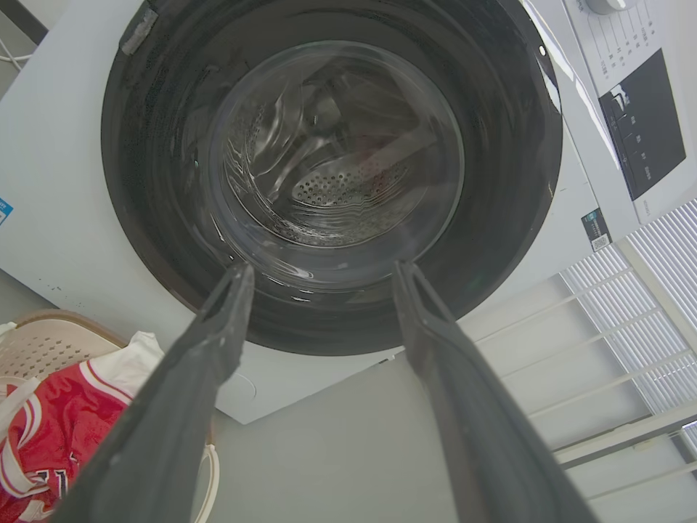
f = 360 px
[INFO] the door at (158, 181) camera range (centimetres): 39.7
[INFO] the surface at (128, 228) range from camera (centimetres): 41.8
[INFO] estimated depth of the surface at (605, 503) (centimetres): 162.2
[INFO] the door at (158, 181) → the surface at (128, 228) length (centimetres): 7.4
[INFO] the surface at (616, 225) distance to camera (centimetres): 49.0
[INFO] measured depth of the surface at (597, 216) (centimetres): 48.1
